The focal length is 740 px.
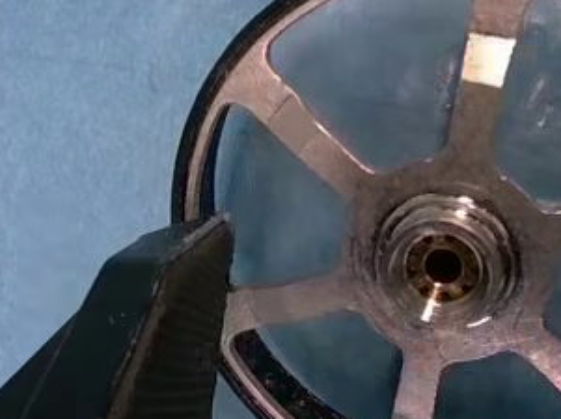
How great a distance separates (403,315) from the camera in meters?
0.101

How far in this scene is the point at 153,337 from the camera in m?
0.075

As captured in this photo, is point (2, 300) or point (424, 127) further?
point (2, 300)

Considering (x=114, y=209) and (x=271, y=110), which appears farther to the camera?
(x=114, y=209)

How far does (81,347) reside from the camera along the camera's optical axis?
0.073 metres

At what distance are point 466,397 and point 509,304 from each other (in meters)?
0.031

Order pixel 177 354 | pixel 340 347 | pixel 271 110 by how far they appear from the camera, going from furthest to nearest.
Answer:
pixel 340 347
pixel 271 110
pixel 177 354

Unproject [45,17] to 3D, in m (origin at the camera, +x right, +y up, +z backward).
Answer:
(-0.046, 0.038, -0.149)

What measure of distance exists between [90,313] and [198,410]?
2.0 centimetres

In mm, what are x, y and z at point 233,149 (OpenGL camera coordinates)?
(-8, 11, -137)

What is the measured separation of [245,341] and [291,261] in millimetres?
19

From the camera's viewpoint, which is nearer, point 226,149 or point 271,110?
point 271,110

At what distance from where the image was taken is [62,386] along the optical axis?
0.229ft

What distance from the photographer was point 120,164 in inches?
5.66

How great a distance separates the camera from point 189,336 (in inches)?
3.37

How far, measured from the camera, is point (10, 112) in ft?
0.498

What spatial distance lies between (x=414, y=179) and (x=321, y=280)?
0.067ft

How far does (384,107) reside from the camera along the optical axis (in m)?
0.127

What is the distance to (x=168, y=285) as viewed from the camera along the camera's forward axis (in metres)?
0.081

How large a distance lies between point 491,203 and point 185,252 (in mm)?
39

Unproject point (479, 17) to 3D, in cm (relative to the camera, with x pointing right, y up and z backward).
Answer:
(2.6, 2.5, -9.3)

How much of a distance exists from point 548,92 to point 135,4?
0.079 m

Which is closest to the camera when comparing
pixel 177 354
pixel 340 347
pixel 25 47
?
pixel 177 354
